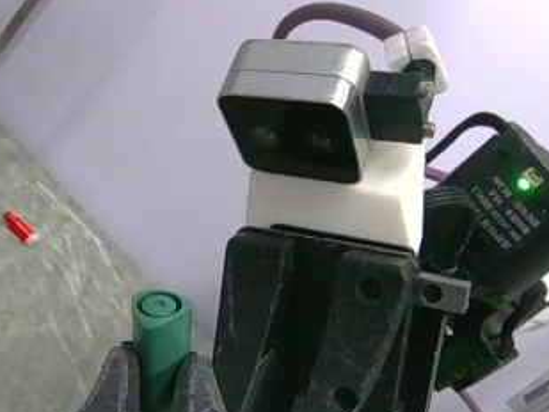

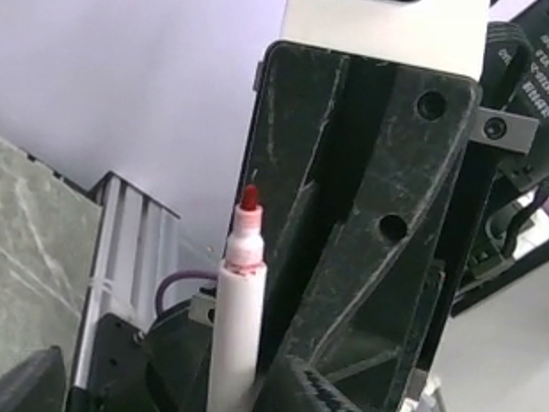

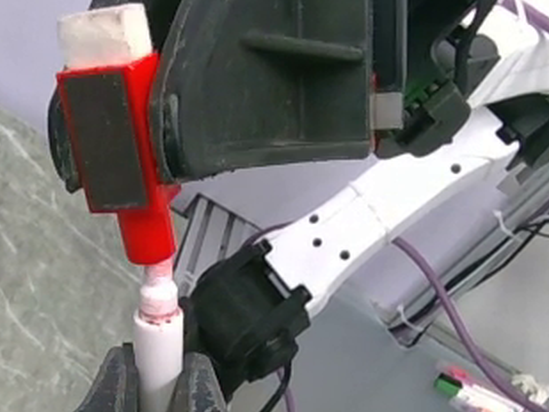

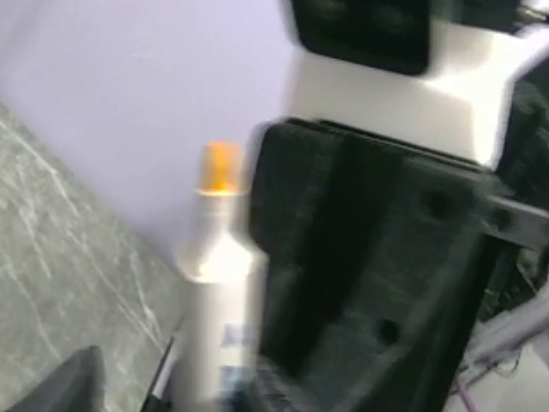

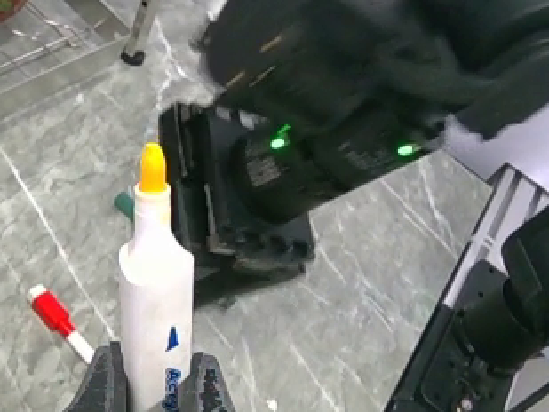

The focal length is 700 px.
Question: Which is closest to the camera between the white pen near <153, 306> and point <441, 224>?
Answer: the white pen near <153, 306>

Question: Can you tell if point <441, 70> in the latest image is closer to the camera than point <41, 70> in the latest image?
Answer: yes

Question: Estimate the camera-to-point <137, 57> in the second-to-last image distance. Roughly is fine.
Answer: 802 mm

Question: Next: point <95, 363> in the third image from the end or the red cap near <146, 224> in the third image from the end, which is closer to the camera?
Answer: the red cap near <146, 224> in the third image from the end

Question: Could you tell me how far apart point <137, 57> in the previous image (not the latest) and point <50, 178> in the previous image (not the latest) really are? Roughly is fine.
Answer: 172 mm

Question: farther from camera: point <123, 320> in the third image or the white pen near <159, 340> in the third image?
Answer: point <123, 320> in the third image

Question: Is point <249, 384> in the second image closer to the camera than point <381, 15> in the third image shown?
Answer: yes

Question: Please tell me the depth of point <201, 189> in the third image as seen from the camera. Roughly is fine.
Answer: 836 mm

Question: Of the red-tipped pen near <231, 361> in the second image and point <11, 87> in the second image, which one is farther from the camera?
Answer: point <11, 87> in the second image

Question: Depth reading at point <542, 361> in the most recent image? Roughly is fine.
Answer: 635 mm

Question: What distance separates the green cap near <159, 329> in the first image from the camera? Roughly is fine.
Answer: 132 mm

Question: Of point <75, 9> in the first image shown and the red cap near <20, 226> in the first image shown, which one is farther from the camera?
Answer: point <75, 9> in the first image shown

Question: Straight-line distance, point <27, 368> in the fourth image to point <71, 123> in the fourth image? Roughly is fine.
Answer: 387 mm

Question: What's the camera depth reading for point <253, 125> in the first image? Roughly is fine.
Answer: 219 mm

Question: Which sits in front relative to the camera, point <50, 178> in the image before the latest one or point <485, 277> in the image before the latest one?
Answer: point <485, 277> in the image before the latest one

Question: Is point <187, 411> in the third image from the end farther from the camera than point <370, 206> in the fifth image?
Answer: no

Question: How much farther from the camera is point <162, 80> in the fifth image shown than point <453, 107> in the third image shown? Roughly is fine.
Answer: 352 mm

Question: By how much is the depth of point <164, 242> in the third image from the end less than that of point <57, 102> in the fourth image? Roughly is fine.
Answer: 711 mm

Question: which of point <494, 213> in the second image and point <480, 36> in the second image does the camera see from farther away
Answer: point <494, 213> in the second image

